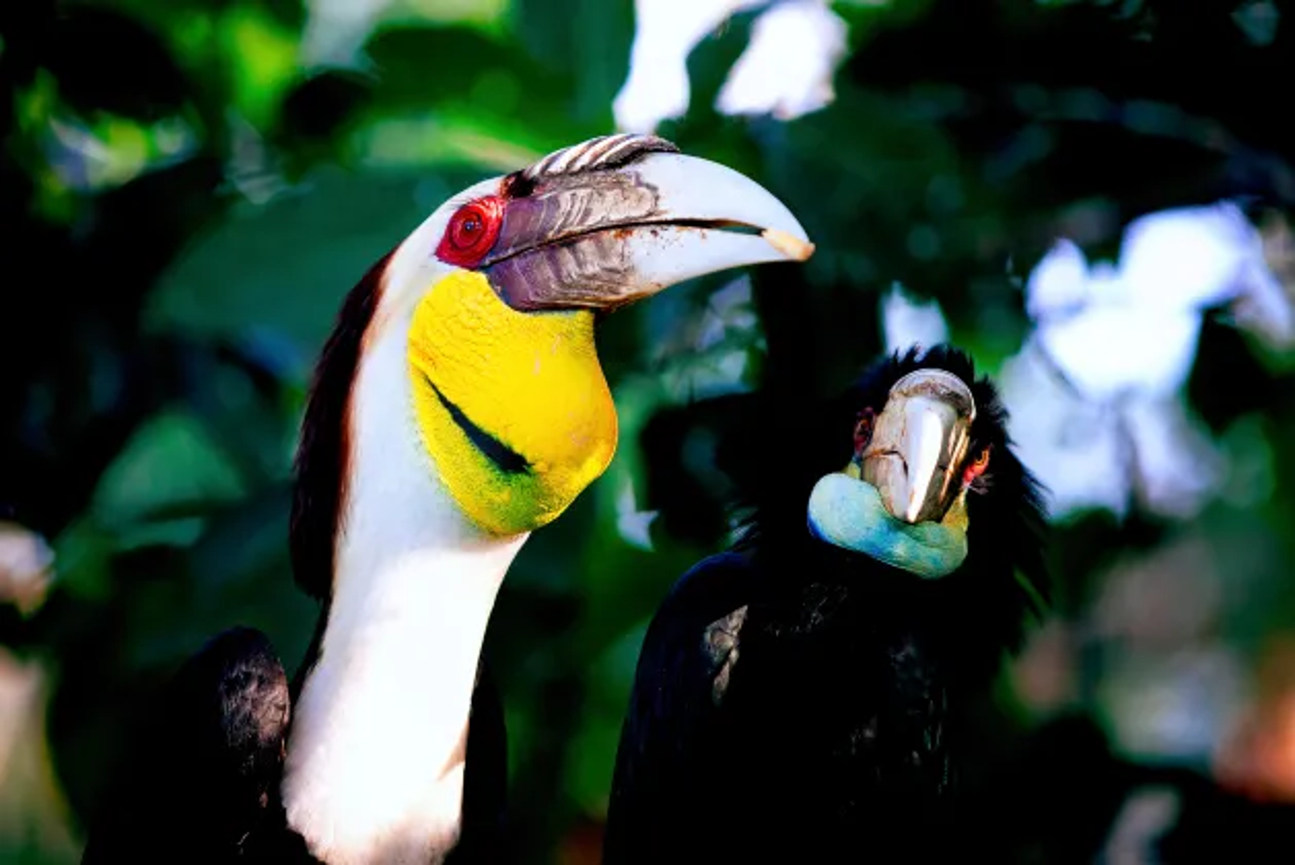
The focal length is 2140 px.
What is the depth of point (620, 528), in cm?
151.2
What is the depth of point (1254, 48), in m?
1.546
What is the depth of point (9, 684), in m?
1.648
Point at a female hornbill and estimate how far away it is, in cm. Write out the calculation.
Location: (836, 635)
Opposite edges: (701, 857), (985, 379)
Size in pixels = √((985 - 701)² + (857 - 379)²) = 556 px
Actual size ≈ 30.0 cm
Depth = focal length × actual size / size in pixels = 2140 × 30.0 / 556 = 115.5 cm
